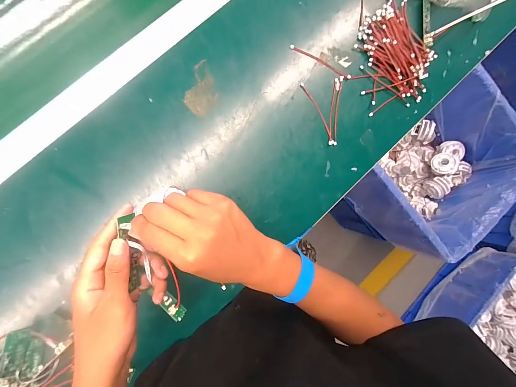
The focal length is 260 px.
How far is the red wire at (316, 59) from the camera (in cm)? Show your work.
Edge pixels: (290, 45), (350, 78)
Real size ~ 10.8 cm
Apparent size = sqrt((350 - 290)**2 + (78 - 45)**2) = 68 px
Distance = focal length * real size / apparent size = 260 * 10.8 / 68 = 41.3 cm
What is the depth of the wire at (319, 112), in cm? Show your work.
Edge pixels: (302, 83), (333, 144)
Real size ~ 10.9 cm
Apparent size = sqrt((333 - 302)**2 + (144 - 83)**2) = 68 px
Distance = focal length * real size / apparent size = 260 * 10.9 / 68 = 41.7 cm
